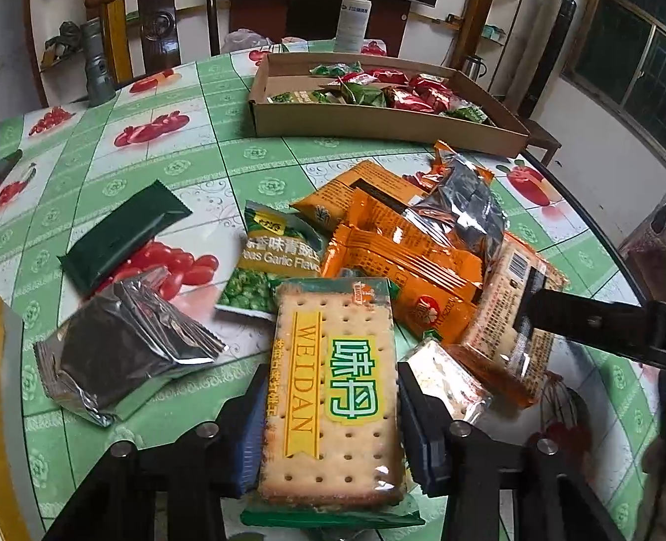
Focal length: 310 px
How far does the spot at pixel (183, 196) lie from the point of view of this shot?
about 19.9 centimeters

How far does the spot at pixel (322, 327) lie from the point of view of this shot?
about 11.8 centimeters

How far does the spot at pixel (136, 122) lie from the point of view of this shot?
about 27.3 centimeters

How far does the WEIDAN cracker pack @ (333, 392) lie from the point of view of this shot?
about 9.9 centimeters

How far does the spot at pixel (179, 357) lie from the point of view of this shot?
about 11.3 centimeters

